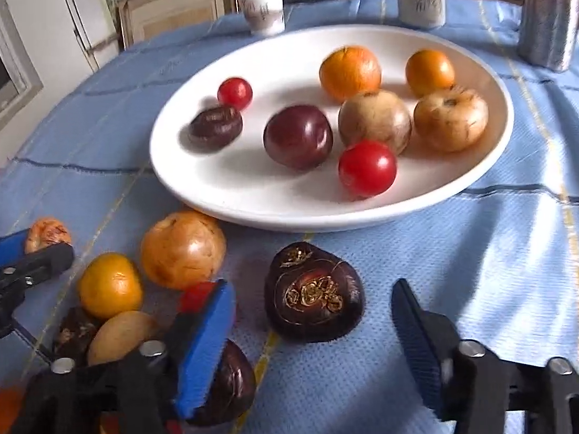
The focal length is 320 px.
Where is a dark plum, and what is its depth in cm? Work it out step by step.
Location: (299, 137)
Edges: (267, 154), (329, 123)
Size in pixels = sqrt((329 - 267)**2 + (154 - 123)**2) = 69 px
True size ~ 4.0 cm
Distance = focal length * true size / size in pixels = 320 * 4.0 / 69 = 18.6 cm
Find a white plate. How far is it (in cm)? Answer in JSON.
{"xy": [485, 156], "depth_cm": 14.7}
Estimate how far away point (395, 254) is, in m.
0.16
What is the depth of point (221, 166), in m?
0.21
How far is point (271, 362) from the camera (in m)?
0.13
